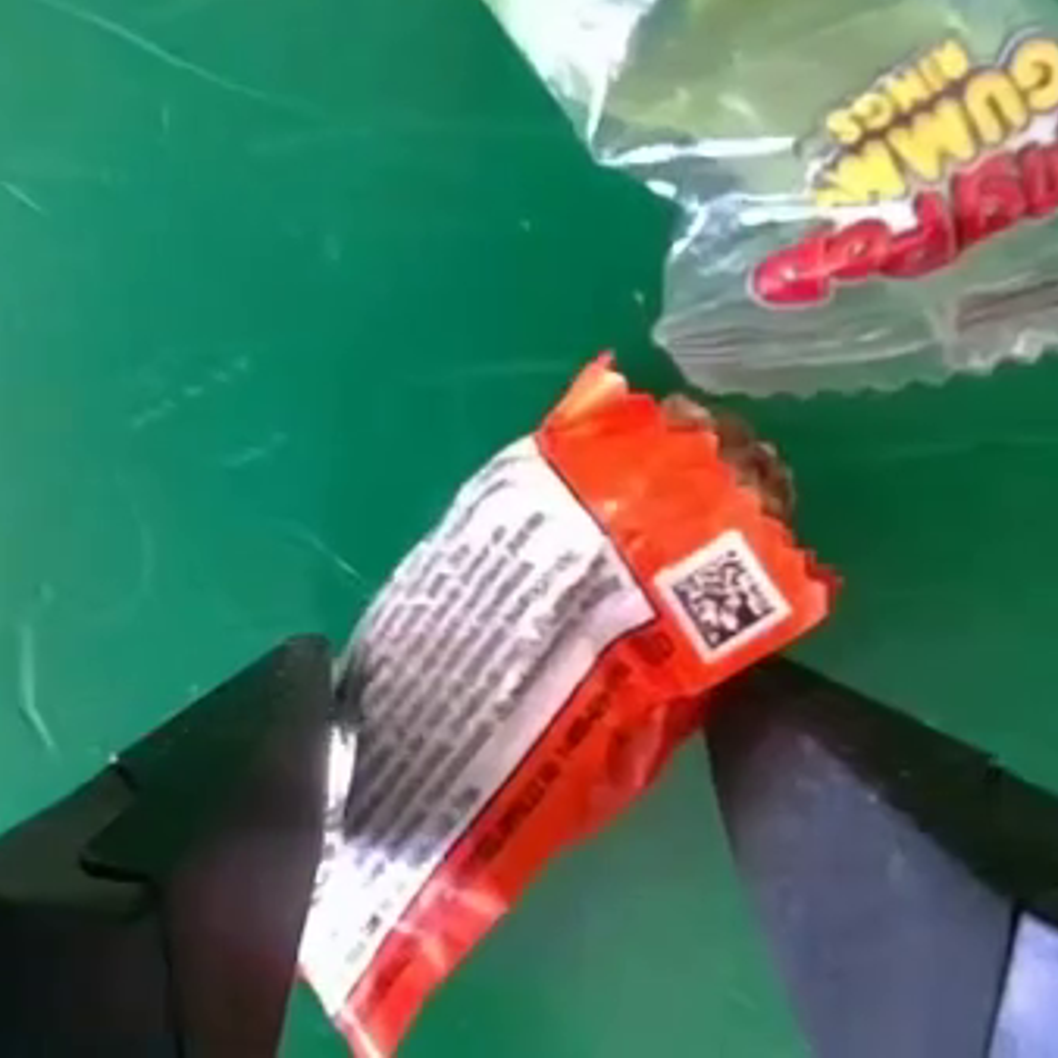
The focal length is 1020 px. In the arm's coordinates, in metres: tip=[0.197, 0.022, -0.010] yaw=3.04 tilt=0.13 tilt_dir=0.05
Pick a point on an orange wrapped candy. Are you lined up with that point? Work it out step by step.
Orange wrapped candy: pixel (536, 668)
Going straight down, the gripper lands at: (525, 682)
Error right in the image ≈ 0.002 m
Error up in the image ≈ 0.012 m
Image right, in the arm's axes = (cos(yaw), sin(yaw)) = (cos(3.04), sin(3.04)) = (-0.995, 0.101)
Image up, in the arm's axes = (-sin(yaw), cos(yaw)) = (-0.101, -0.995)
Move = error right * image right + error up * image up = 0.002 * (-0.995, 0.101) + 0.012 * (-0.101, -0.995) = (-0.003, -0.012) m
Goal = tip + move = (0.197, 0.022) + (-0.003, -0.012) = (0.194, 0.010) m
Length of the move = sqrt((-0.003)^2 + (-0.012)^2) = 0.012 m
Lined up (within 0.02 m)? 0.012 < 0.02, so yes
